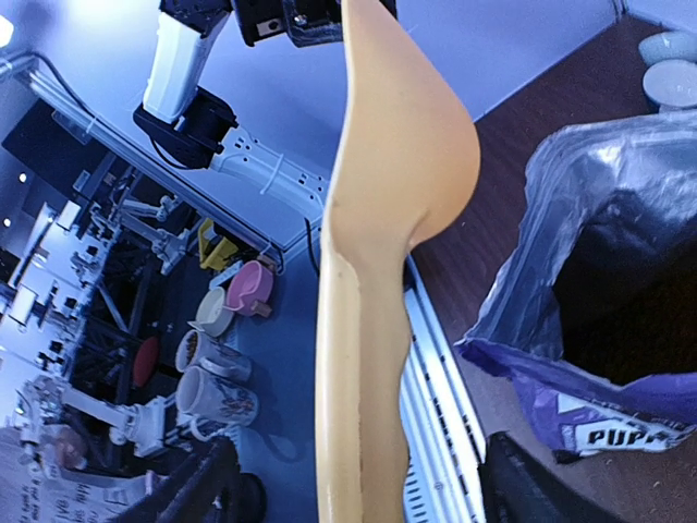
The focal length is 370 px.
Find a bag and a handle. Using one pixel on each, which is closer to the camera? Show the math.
Bag: pixel (611, 217), depth ≈ 17.7 cm
Handle: pixel (364, 331), depth ≈ 8.6 cm
Comparison: 8.6 < 17.7
Closer: handle
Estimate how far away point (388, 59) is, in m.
0.094
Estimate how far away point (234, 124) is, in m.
0.468
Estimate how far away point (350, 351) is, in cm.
8.4
